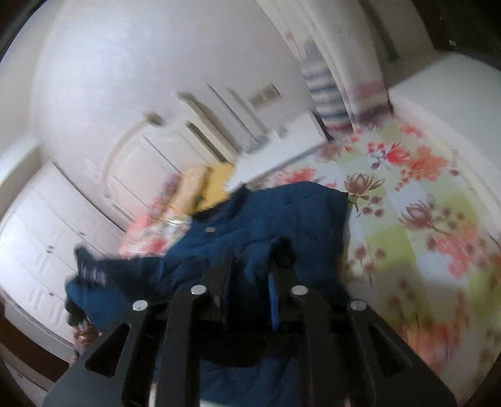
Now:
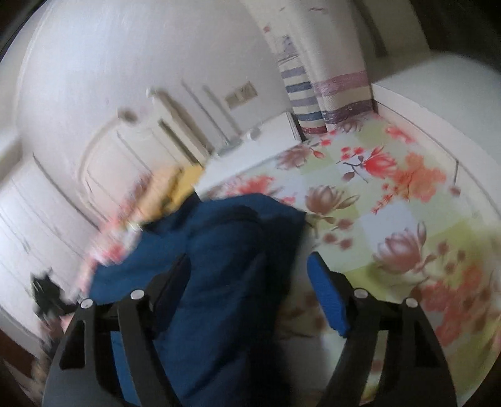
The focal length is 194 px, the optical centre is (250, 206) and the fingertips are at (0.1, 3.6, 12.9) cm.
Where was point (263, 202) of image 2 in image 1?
[313, 187]
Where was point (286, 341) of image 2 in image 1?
[346, 285]
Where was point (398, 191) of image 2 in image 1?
[413, 174]
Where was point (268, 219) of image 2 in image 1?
[321, 199]
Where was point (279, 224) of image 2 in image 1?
[330, 201]
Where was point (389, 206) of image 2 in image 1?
[407, 185]
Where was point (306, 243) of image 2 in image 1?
[350, 215]
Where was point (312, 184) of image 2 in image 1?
[348, 173]
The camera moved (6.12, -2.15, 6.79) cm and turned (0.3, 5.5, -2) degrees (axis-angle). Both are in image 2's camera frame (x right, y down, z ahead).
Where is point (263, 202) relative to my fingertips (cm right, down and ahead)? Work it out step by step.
In image 1: (313, 187)
Lens distortion: too large to triangulate
Depth by eye ≈ 26.5 cm
Right of the camera = (x − centre x) × depth / focal length = (263 − 250) × 26.5 / 194 = 1.8 cm
Down from the camera = (y − centre y) × depth / focal length = (202 − 206) × 26.5 / 194 = -0.5 cm
From the fingertips = (right, down, depth) − fingertips = (1.8, -0.5, 26.5) − (0.1, 3.6, 12.9) = (1.7, -4.1, 13.6) cm
Between the fingers? no
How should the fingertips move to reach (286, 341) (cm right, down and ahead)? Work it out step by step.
In image 1: (346, 285)
Lens distortion: too large to triangulate
Depth by eye ≈ 14.3 cm
Right of the camera ≈ 3.3 cm
Down from the camera ≈ 12.4 cm
From the fingertips = (right, down, depth) − fingertips = (3.3, 12.4, 14.3) − (0.1, 3.6, 12.9) = (3.2, 8.8, 1.4) cm
Between the fingers? no
